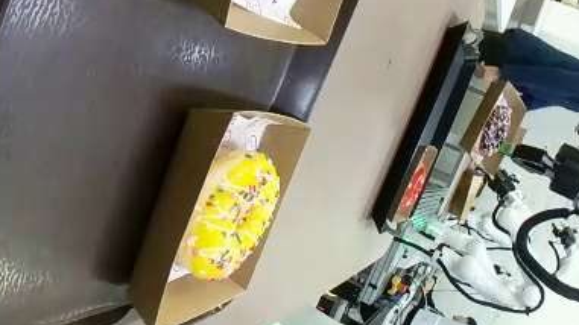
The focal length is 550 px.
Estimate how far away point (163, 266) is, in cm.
30.9
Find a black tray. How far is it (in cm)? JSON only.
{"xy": [101, 56], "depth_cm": 23.5}
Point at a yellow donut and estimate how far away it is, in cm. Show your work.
Position in the image: (242, 186)
Opposite edges: (207, 280), (257, 152)
Apparent size = √((257 - 207)² + (280 - 152)²) = 137 px
Real size ≈ 9.5 cm
Depth = focal length × real size / apparent size = 550 × 9.5 / 137 = 38.1 cm
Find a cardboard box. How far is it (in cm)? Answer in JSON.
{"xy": [155, 295], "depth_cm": 31.3}
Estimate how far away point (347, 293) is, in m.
2.782
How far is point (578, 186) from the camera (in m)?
0.907
